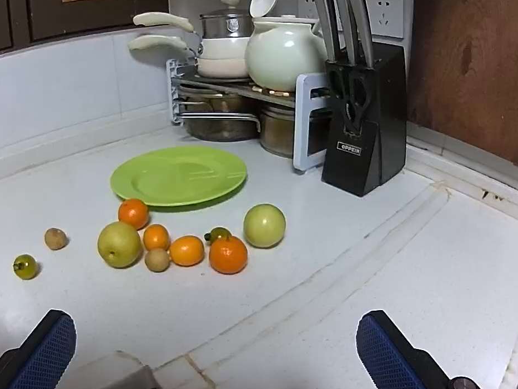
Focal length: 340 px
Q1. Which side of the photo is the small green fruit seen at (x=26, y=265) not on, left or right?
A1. right

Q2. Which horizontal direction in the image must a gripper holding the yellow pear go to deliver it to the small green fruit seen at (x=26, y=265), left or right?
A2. left

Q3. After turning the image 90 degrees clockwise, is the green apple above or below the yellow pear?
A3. below

